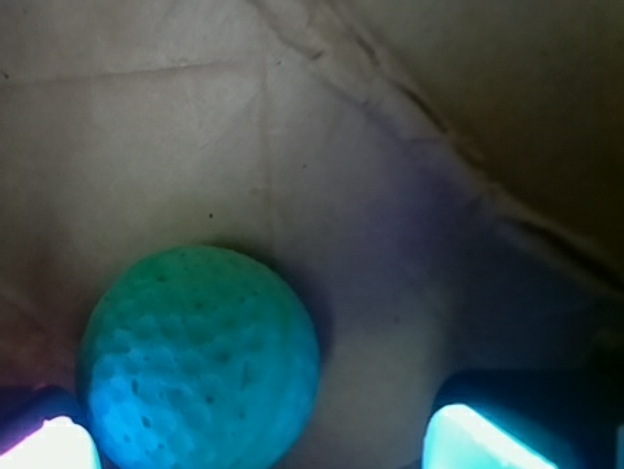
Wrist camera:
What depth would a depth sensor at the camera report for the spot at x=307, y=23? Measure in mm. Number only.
78
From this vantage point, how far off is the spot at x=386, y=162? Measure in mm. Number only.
85
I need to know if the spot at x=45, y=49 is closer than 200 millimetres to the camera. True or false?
true
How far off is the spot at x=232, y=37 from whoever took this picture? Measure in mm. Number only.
80
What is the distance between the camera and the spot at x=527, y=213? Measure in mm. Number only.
87
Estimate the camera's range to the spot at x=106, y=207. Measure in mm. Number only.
92
